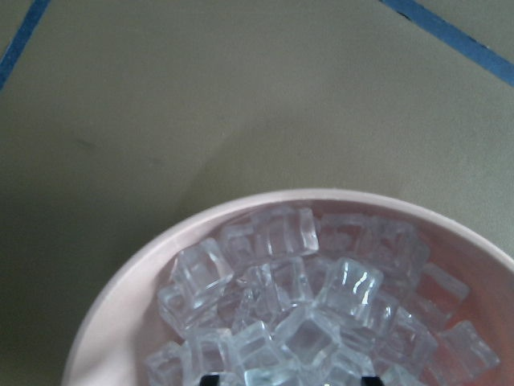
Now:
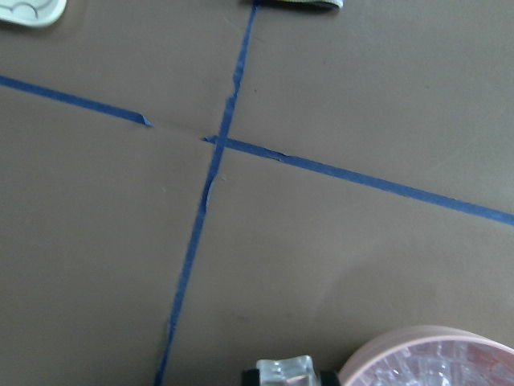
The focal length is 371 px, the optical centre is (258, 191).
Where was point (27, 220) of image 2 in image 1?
out of view
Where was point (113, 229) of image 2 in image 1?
out of view
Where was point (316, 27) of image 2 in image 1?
out of view
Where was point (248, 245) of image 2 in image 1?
[128, 28]
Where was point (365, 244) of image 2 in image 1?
[315, 80]
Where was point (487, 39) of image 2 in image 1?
out of view
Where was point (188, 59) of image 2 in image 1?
out of view
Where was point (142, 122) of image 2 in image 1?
out of view
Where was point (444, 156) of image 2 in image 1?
out of view
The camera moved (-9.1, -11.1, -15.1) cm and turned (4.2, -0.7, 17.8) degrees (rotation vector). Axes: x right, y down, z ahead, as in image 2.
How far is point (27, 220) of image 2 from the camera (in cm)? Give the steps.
Same point in image 1: out of view, so can't triangulate
Depth ≈ 40.6 cm
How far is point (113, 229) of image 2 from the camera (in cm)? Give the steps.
Same point in image 1: out of view, so can't triangulate
Depth ≈ 39.8 cm
